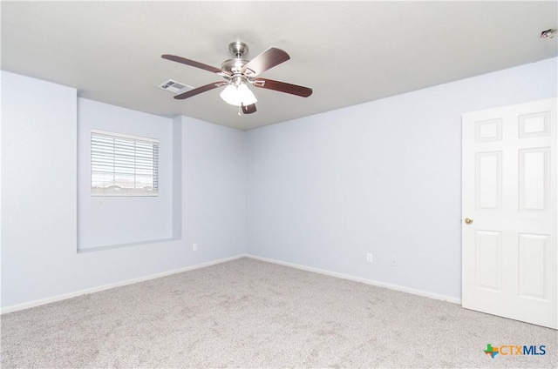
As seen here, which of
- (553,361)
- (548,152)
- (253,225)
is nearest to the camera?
(553,361)

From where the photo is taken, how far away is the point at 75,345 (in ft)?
7.46

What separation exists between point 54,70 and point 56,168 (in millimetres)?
1071

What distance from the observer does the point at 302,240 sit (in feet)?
15.1

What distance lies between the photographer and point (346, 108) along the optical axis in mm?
4082

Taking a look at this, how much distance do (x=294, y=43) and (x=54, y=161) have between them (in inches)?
116

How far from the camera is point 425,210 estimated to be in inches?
132

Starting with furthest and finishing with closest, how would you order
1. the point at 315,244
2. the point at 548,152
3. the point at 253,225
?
the point at 253,225, the point at 315,244, the point at 548,152

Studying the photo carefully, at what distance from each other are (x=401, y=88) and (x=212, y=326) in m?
3.27

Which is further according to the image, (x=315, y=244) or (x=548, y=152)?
(x=315, y=244)

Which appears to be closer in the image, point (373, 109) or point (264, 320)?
point (264, 320)

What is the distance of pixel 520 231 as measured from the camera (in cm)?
271

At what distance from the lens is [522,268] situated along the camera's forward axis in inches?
106

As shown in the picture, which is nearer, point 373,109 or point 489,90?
point 489,90

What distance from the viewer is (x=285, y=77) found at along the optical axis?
9.93 feet

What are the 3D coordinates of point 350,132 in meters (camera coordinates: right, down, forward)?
(1.01, -0.74, 4.06)

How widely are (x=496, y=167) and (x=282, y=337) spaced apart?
2623 millimetres

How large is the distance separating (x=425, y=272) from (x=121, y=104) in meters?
4.52

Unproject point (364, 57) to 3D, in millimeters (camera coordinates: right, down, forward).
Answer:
(787, -1163, 2623)

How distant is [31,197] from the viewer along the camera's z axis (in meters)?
3.07

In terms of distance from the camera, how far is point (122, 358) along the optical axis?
210 cm

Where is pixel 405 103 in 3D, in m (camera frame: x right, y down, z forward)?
(1.56, -1.01, 3.53)

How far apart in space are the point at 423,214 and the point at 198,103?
3.24 metres
